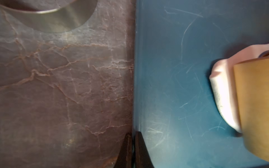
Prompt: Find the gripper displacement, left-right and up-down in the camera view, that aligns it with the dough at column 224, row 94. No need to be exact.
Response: right 4 inches / up 1 inch

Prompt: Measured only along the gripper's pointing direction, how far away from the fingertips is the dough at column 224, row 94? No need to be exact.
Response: ~1 inch

